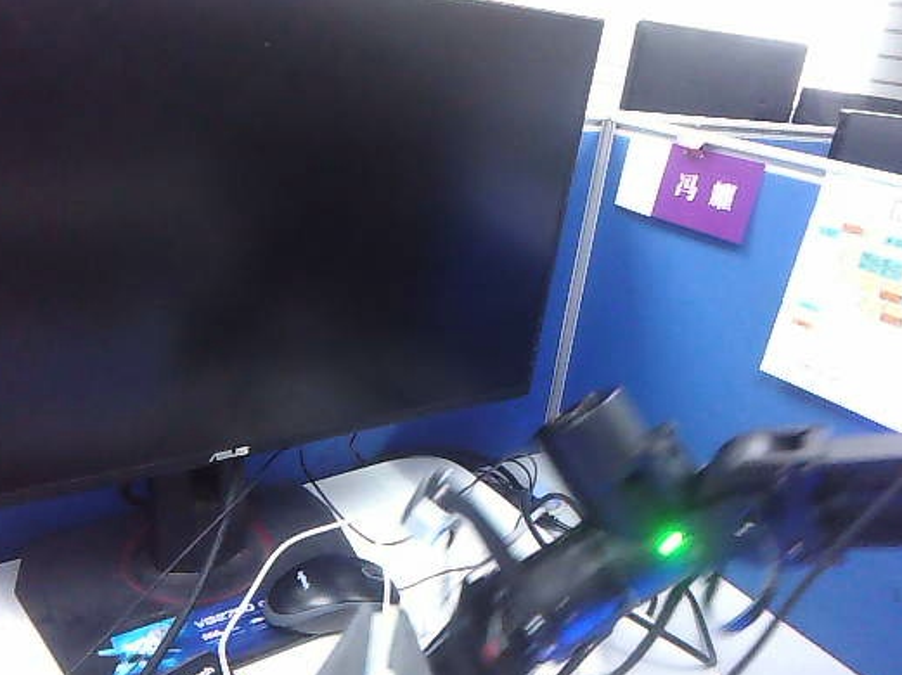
How long is the dark mouse physically?
Answer: 9.1 centimeters.
How far does the dark mouse lie from the point of view of this shot?
Answer: 61.9 centimeters.
